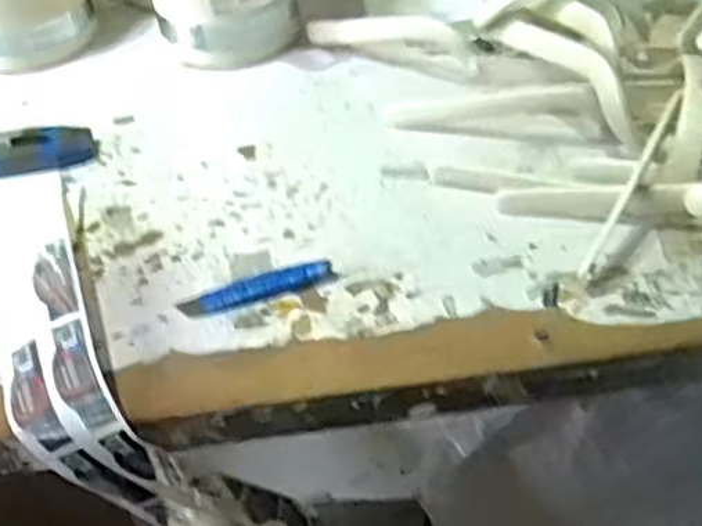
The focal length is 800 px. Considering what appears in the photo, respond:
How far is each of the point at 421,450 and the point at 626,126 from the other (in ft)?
1.165

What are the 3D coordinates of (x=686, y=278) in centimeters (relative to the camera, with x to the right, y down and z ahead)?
(23.7, 1.1, 57.9)

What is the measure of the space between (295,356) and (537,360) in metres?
0.164

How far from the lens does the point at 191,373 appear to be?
541mm

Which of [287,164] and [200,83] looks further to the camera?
[200,83]

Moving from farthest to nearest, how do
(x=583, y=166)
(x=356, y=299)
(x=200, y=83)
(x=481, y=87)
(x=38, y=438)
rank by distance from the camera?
(x=200, y=83) → (x=481, y=87) → (x=583, y=166) → (x=356, y=299) → (x=38, y=438)

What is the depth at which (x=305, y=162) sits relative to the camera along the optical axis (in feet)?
2.323

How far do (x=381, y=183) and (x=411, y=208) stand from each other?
0.041 m

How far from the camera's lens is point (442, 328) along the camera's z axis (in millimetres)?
559

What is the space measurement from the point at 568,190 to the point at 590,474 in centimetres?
33.0

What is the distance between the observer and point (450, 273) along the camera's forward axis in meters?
0.597

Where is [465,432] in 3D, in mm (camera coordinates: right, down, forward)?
(105, 156, 740)

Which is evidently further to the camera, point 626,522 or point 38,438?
point 626,522

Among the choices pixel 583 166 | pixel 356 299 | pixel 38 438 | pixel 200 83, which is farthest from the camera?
pixel 200 83

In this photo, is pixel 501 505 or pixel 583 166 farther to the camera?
pixel 501 505

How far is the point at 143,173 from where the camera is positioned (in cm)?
71.1

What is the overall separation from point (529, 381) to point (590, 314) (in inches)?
2.43

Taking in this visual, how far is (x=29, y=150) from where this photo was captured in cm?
72.3

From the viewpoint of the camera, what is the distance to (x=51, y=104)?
821 millimetres

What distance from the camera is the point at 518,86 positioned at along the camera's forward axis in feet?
2.356

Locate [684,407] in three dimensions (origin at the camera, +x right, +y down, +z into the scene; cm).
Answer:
(31.0, 13.5, 75.9)

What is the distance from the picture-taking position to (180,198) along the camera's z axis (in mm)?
683

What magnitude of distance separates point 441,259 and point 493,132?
0.184m
